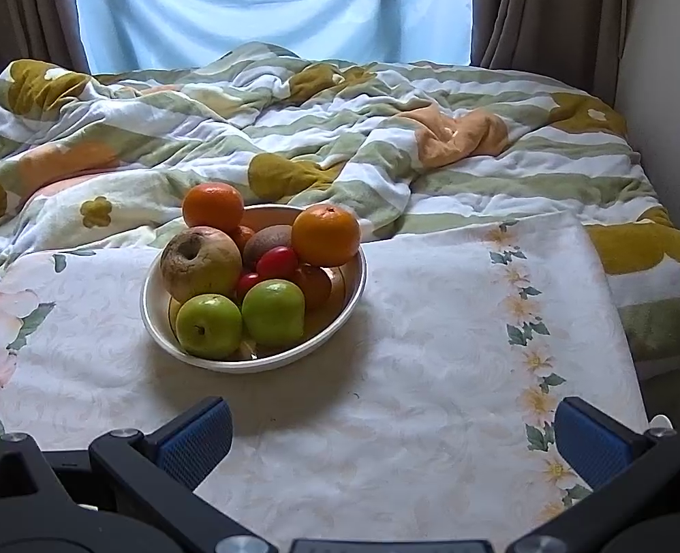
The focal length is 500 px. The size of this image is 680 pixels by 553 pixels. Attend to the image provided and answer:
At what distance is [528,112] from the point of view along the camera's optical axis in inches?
39.93

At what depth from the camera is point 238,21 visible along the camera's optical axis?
145.3 centimetres

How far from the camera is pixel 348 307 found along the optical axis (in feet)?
1.283

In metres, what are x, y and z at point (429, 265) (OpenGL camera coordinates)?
(0.083, 0.010, -0.467)

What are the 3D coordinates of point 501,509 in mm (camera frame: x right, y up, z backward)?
(103, -153, -295)

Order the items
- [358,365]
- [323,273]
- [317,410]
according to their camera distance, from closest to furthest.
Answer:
1. [317,410]
2. [358,365]
3. [323,273]

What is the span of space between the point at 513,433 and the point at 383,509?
0.108m

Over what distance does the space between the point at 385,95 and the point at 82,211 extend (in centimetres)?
69.8

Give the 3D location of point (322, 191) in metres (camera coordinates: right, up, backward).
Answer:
(-0.027, 0.128, -0.764)

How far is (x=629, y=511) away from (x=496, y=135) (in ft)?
3.234

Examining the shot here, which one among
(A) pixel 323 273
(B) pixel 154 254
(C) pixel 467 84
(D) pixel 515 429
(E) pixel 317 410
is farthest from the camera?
(C) pixel 467 84

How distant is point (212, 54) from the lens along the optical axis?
1.520m

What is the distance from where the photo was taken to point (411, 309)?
1.407ft

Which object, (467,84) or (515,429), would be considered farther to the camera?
(467,84)

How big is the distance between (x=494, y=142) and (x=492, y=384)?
702mm

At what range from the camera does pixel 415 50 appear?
149.9cm

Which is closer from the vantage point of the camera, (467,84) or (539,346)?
(539,346)

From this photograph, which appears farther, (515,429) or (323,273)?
(323,273)

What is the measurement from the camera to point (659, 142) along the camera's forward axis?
101.8 cm

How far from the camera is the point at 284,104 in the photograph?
1168mm

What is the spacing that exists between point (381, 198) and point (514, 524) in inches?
22.97

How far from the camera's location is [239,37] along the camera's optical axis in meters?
1.485

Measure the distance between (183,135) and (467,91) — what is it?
666 mm
